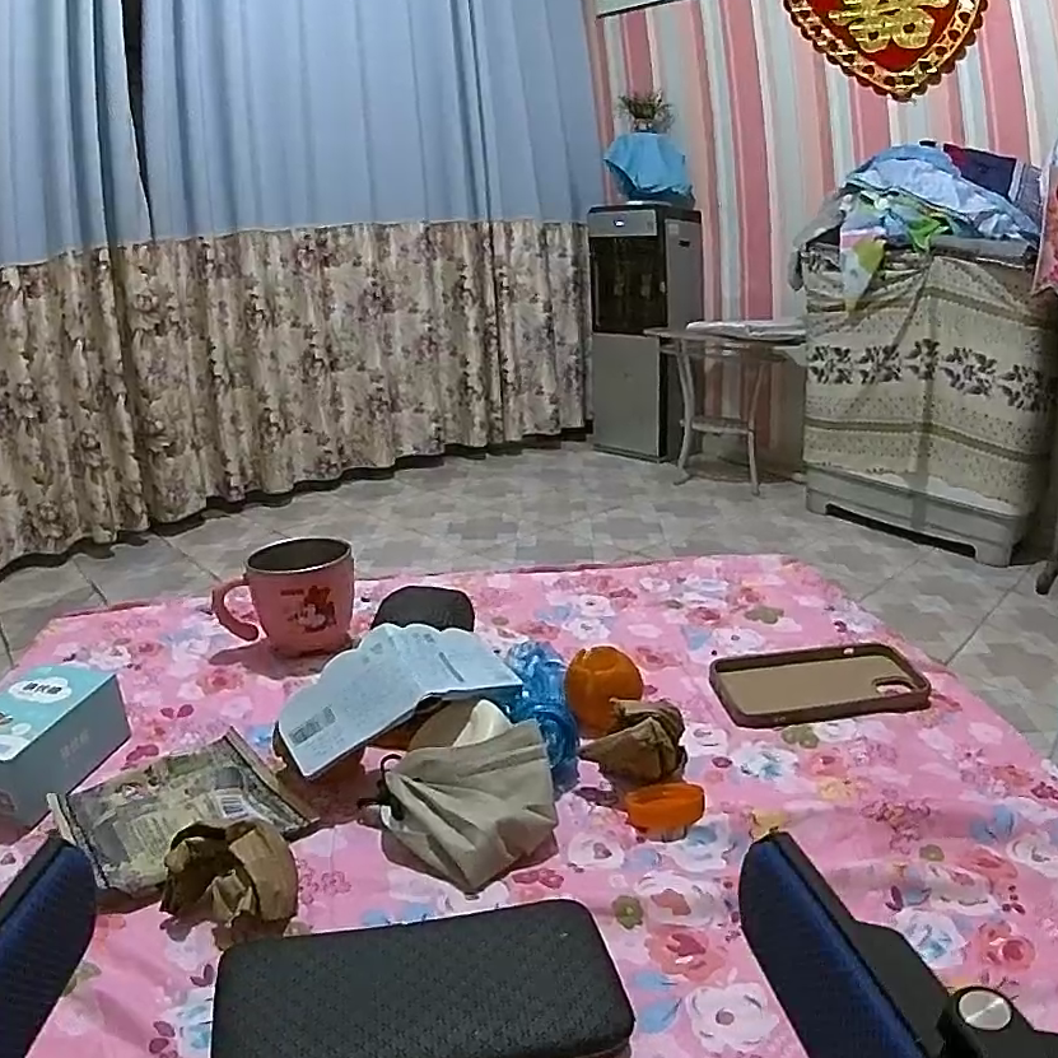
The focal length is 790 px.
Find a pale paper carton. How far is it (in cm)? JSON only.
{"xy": [400, 695], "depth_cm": 40.2}
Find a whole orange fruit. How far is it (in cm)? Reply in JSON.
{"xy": [601, 683], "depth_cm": 44.6}
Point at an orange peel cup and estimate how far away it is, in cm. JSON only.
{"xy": [665, 806], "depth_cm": 36.3}
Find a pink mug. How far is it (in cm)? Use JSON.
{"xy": [301, 596], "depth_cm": 54.5}
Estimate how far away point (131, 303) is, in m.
2.147
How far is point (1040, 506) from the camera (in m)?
1.787
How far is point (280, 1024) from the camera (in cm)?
25.8
